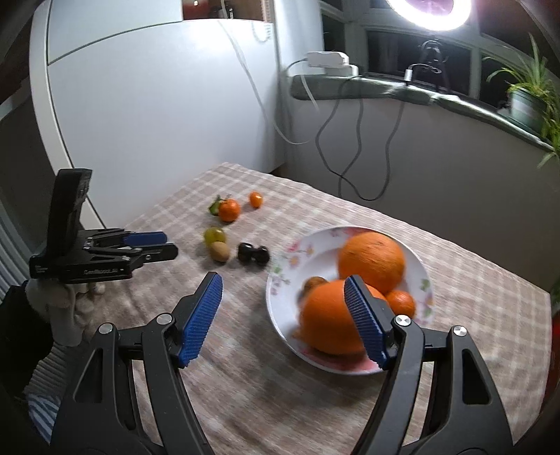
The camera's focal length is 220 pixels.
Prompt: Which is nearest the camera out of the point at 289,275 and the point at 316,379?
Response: It's the point at 316,379.

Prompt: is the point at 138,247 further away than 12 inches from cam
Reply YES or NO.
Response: NO

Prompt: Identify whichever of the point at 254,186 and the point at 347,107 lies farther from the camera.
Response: It would be the point at 347,107.

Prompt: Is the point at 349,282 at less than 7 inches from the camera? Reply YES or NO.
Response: YES

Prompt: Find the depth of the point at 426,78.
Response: Somewhere near 15.9 inches.

